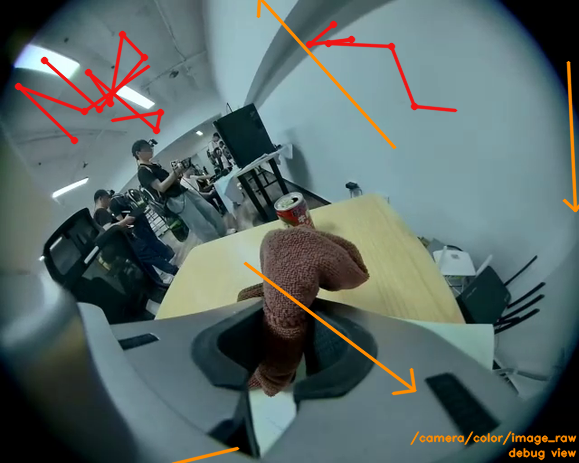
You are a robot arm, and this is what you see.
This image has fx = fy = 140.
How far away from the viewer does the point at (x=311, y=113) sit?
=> Approximately 87 cm
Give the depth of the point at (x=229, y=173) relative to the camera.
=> Approximately 136 cm
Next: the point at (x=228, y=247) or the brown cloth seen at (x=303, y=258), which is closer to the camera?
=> The brown cloth seen at (x=303, y=258)
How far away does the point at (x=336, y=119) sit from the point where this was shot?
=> Approximately 71 cm
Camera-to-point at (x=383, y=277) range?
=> Approximately 15 cm
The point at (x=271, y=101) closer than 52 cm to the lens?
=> No
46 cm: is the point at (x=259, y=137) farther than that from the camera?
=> Yes
